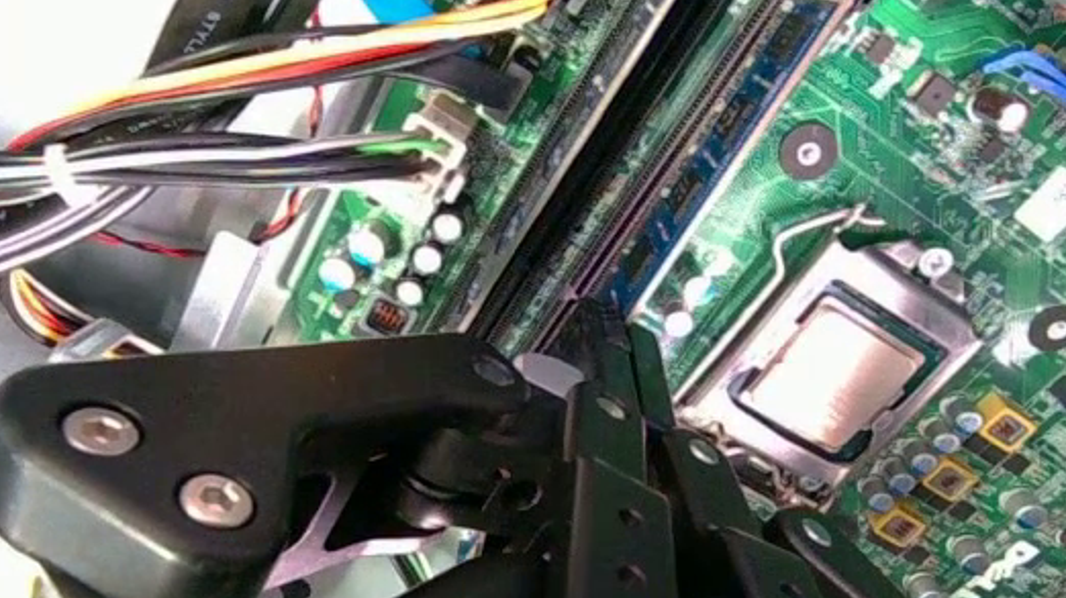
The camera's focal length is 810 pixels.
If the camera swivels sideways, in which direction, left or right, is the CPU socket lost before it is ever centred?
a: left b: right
a

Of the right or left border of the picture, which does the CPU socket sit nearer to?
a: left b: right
b

